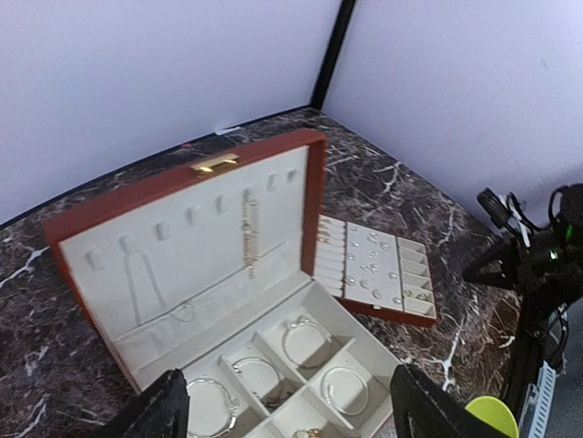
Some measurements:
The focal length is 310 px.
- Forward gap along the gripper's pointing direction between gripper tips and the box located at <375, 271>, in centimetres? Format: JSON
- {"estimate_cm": 30.5}
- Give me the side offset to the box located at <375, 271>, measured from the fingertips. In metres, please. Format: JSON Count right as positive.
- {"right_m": 0.128}
